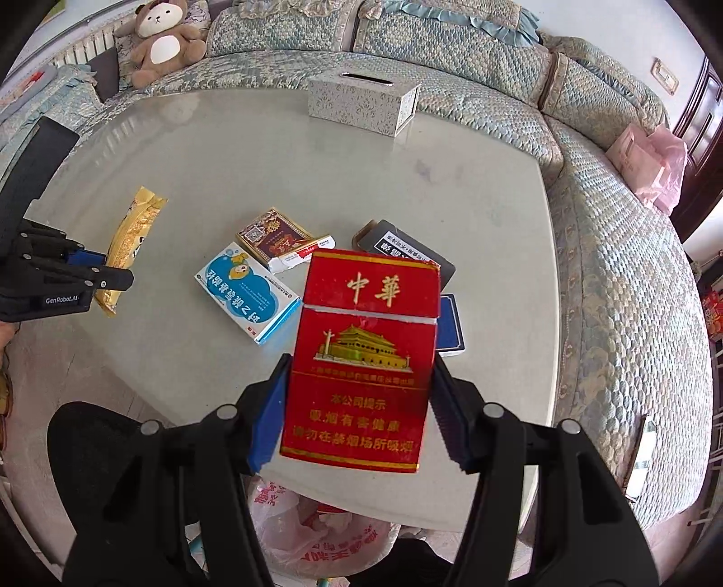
dist point (302, 188) to point (567, 408) (metres)? Roughly is fine. Number only.
0.57

Depth of point (302, 188) from the viewer (metres)? Roughly is fine. Number only.
0.37

What's the as-the-crow-flies distance from point (160, 151) to point (166, 455) (metres)? Roughly is fine. Number only.
0.62

Camera distance of point (567, 408) (metres)? Roughly is fine. Number only.
0.36

is point (160, 151) closer than 0.17 metres to the camera
Yes or no?
No.

i need the depth for point (396, 482)
Report lengths in metres. Roughly is fine. Number only.
0.20

Tell me the distance between the camera and point (231, 172). Report lengths in metres. Roughly is fine. Number only.
0.38

what is distance of point (474, 251) to the camera
Report lengths in metres. Roughly is fine. Number only.
0.33

